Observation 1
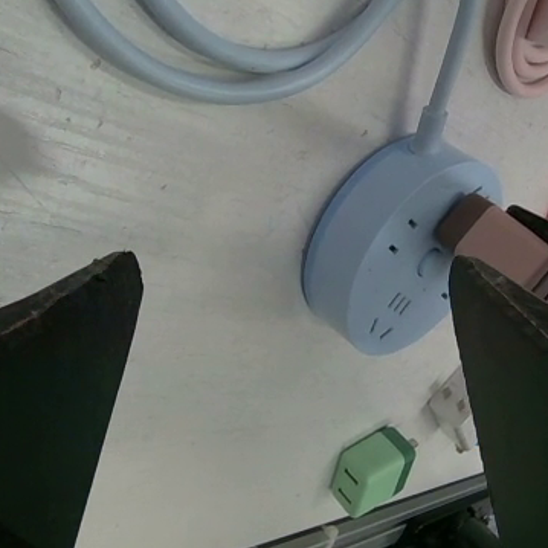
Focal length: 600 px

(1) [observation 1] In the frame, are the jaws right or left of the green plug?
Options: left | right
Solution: left
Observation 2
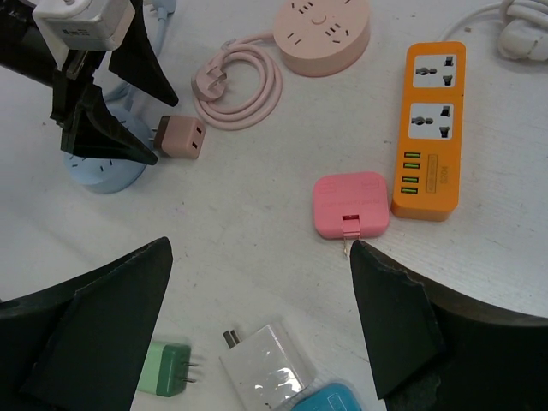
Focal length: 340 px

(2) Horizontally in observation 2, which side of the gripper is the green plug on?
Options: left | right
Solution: left
